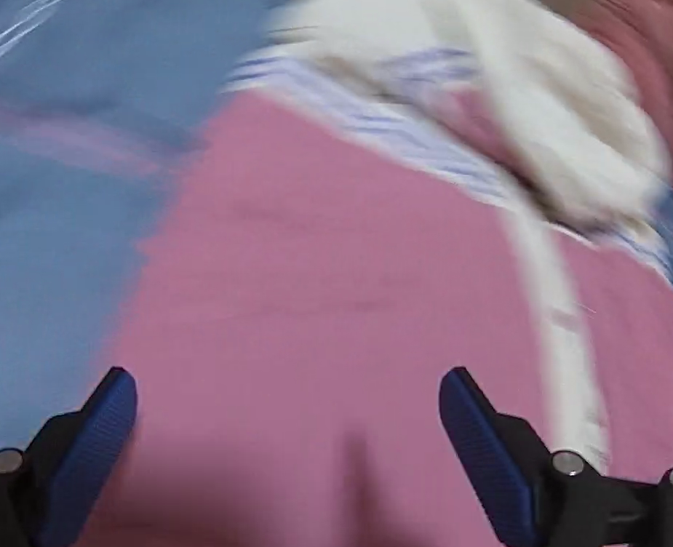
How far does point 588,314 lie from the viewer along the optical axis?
30.4 cm

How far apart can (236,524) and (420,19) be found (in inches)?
16.32

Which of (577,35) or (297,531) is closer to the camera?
(297,531)

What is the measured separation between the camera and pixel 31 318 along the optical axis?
146 millimetres

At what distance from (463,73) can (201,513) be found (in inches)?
15.00

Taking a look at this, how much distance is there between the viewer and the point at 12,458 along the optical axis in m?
0.06

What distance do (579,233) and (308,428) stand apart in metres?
0.35

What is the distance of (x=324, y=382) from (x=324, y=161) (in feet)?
0.42

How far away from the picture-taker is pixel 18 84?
0.21 metres

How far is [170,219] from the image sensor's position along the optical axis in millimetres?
169

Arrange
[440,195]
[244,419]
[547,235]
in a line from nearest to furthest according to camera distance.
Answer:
[244,419] < [440,195] < [547,235]

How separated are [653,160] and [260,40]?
42.2 centimetres

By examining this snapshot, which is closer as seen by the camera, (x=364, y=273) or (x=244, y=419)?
(x=244, y=419)

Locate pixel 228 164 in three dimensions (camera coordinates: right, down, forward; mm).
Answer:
(-50, -51, 202)

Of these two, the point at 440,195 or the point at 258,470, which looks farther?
the point at 440,195

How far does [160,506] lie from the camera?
11.6 centimetres

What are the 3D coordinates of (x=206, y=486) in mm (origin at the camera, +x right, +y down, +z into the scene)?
(-39, 67, 125)

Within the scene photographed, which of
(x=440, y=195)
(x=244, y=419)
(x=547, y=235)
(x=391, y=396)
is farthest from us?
(x=547, y=235)

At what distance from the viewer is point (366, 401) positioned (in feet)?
0.55

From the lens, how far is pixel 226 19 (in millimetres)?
355

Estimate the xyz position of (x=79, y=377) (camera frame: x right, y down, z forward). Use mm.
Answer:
(-96, 41, 147)

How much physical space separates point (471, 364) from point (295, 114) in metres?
0.17

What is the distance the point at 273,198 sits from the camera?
0.20 m
